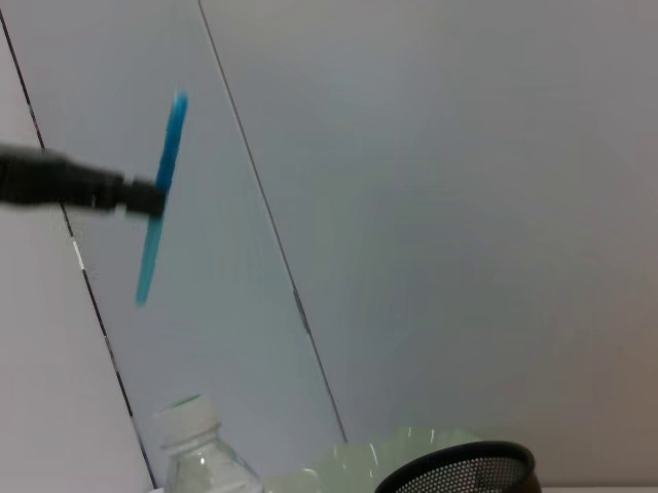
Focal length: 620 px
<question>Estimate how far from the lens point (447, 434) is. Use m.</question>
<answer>0.539 meters</answer>
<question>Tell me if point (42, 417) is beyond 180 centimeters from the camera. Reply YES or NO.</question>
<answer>NO</answer>
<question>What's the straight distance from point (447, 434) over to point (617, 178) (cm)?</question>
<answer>25.6 centimeters</answer>
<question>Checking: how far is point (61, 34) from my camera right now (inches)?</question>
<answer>31.7 inches</answer>
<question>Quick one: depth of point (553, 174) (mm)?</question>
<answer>450 millimeters</answer>
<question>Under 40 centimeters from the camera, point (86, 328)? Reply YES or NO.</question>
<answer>NO</answer>
